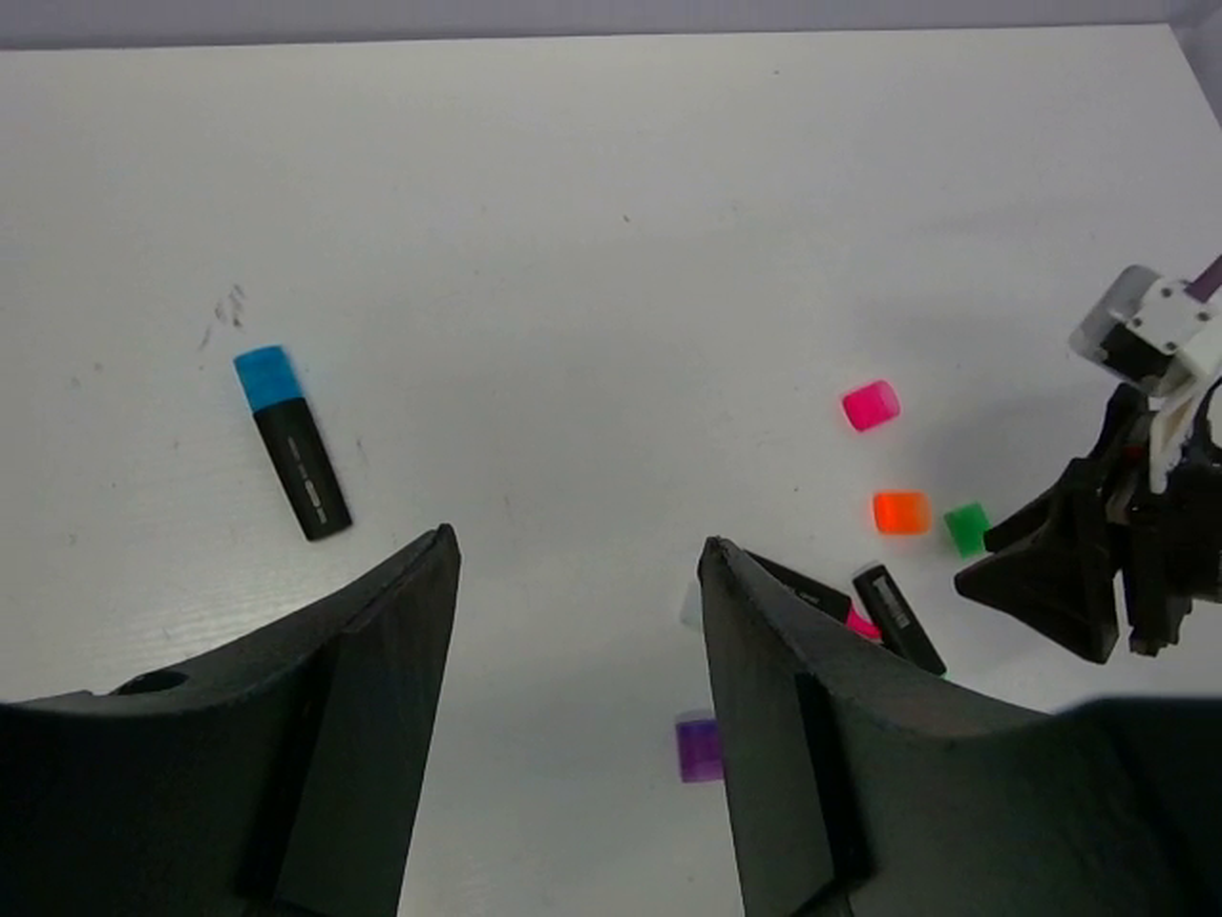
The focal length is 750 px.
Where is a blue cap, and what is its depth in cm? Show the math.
Pixel: (264, 371)
Opposite edges: (243, 384), (290, 369)
Size in pixels = sqrt((290 - 243)^2 + (384 - 369)^2) = 49 px
Real size: about 2.5 cm
Depth = focal length * real size / size in pixels = 750 * 2.5 / 49 = 38.3 cm
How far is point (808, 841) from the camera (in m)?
0.075
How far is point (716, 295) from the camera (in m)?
0.494
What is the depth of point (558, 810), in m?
0.387
